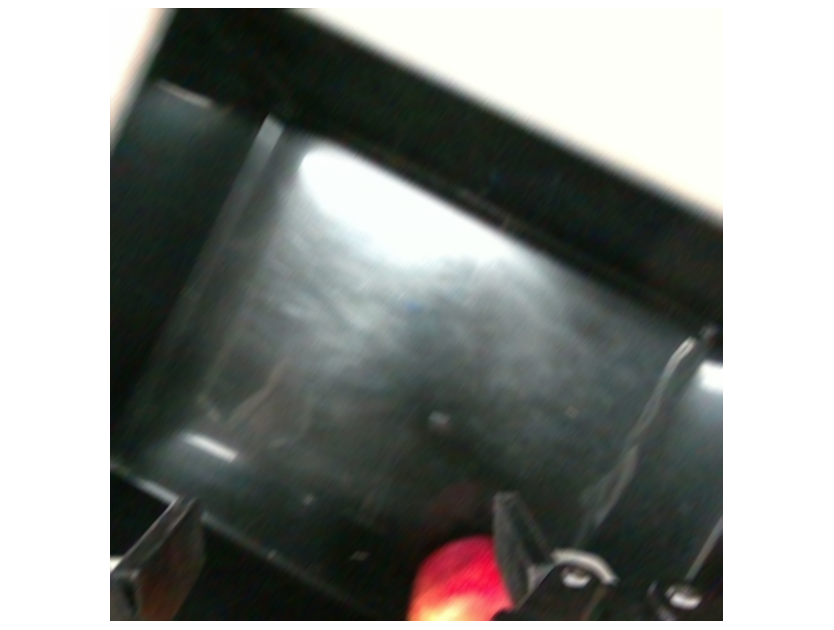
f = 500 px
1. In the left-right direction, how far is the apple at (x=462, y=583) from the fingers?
right 46 mm
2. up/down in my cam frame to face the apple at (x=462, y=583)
down
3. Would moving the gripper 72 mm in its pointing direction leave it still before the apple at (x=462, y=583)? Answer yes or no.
no
